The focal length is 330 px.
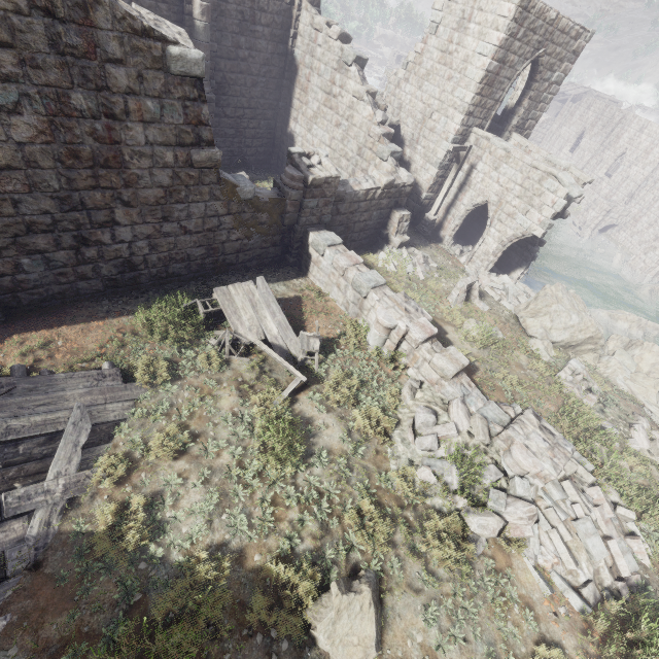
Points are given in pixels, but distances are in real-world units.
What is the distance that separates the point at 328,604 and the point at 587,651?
4655 mm

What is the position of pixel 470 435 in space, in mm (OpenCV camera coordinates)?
(3336, 2505, 7820)

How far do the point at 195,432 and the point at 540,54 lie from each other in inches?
812

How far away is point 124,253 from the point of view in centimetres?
871

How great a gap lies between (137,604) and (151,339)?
5.54m

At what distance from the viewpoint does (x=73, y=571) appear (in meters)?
4.95

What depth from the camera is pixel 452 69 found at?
604 inches

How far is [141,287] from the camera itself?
9727 millimetres

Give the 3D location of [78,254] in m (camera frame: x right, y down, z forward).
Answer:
(-6.12, -1.82, 8.05)

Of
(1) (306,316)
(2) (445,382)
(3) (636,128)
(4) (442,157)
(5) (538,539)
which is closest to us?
(5) (538,539)

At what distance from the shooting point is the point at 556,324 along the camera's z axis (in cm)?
1245

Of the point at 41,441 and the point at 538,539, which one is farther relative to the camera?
the point at 538,539

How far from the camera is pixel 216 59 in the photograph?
14.8m

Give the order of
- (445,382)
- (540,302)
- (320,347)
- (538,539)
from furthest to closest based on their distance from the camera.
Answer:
(540,302) > (320,347) > (445,382) > (538,539)

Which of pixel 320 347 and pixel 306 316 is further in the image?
pixel 306 316

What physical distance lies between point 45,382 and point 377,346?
767cm

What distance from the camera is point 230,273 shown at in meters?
11.3

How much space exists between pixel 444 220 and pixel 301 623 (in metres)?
18.5

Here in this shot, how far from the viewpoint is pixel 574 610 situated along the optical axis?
6133 millimetres

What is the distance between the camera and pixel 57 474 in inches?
220

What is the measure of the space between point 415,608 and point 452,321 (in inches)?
355

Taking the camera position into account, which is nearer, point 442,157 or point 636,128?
point 442,157

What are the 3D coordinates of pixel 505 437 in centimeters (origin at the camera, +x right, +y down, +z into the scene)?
(408, 250, 766)
